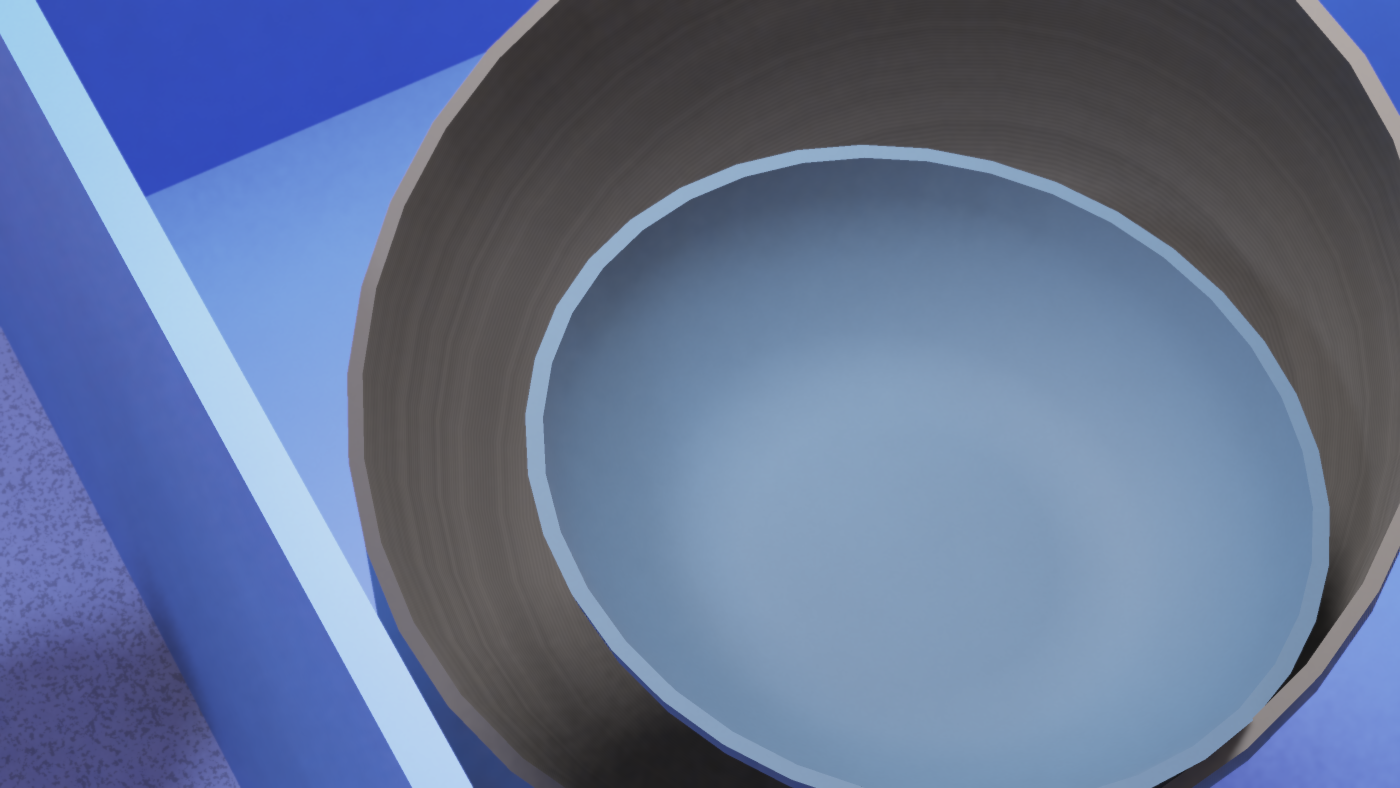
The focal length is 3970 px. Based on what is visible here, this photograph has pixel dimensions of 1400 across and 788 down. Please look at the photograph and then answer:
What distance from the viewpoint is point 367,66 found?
93.8 cm

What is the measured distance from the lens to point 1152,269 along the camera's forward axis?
2.344ft

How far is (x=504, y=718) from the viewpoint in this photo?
2.307ft

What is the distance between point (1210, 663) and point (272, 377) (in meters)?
0.297

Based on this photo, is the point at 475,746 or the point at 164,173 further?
the point at 164,173

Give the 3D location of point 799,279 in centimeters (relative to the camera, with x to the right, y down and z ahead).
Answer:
(1.8, -2.1, 71.9)

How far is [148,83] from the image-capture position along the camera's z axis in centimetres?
90.3

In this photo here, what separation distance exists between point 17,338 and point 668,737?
23.2 centimetres

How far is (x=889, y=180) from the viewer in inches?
28.26

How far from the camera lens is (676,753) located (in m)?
0.728

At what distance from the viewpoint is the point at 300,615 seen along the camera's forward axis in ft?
2.115

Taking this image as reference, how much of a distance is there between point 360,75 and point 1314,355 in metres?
0.293

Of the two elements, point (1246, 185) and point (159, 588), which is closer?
point (1246, 185)

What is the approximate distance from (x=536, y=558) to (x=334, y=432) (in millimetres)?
163

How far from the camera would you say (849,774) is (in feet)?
2.163

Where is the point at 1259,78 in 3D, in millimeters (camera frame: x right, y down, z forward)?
(103, -58, 728)

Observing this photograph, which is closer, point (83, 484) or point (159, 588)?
point (159, 588)
